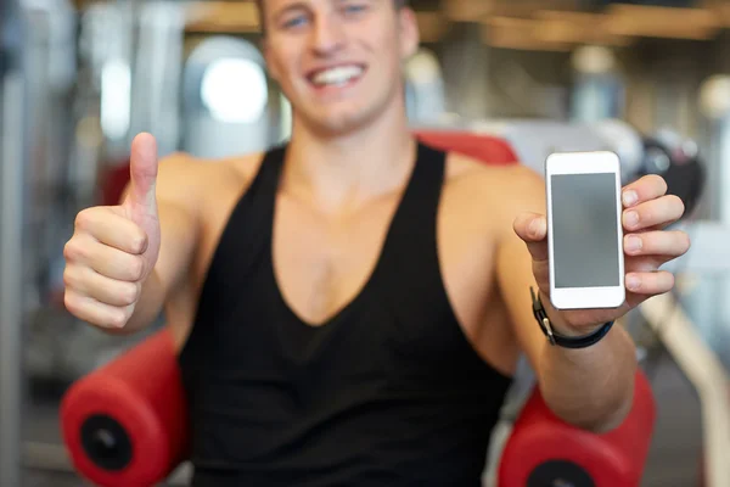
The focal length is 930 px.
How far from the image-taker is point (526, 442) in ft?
3.49

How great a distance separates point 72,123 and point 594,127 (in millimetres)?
3983

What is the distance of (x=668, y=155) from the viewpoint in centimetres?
157

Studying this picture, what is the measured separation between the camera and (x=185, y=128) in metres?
7.38

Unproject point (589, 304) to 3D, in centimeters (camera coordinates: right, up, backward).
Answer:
(18, -5, -73)

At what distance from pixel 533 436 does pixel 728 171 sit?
641 centimetres

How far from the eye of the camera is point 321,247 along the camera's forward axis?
1.28 metres

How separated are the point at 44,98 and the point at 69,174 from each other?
0.46 m

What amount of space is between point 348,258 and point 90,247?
0.46 m

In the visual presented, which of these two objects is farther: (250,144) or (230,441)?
(250,144)

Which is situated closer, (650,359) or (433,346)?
(433,346)

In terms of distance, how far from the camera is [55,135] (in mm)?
5355

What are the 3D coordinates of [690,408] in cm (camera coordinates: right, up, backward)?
(129, -65, -371)

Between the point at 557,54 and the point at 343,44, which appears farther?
the point at 557,54

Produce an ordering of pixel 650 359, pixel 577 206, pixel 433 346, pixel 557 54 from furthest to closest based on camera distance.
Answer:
pixel 557 54, pixel 650 359, pixel 433 346, pixel 577 206

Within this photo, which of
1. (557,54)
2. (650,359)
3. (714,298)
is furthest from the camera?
(557,54)

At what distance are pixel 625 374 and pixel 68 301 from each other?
56 centimetres

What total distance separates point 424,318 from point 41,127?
4.28m

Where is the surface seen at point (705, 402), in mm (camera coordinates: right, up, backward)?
(615, -287, -1688)

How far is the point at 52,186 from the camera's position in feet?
16.4

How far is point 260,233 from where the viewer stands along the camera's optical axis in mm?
1266

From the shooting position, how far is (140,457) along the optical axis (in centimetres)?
124

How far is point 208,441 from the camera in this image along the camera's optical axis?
4.02 ft
